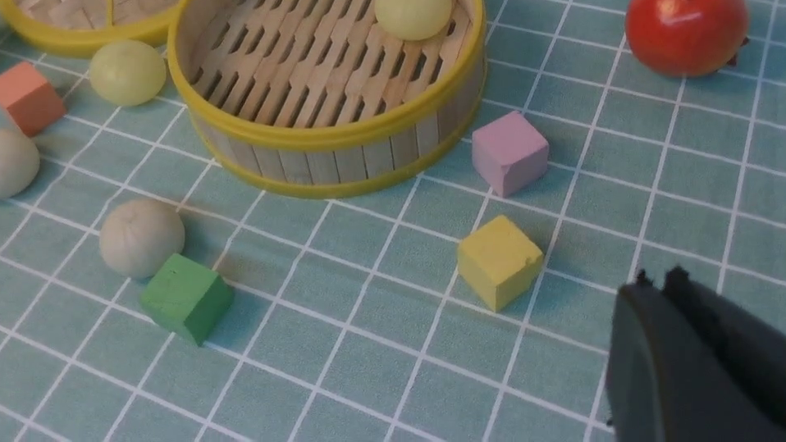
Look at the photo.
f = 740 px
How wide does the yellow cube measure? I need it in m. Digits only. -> 0.046
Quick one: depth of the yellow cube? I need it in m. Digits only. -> 0.417
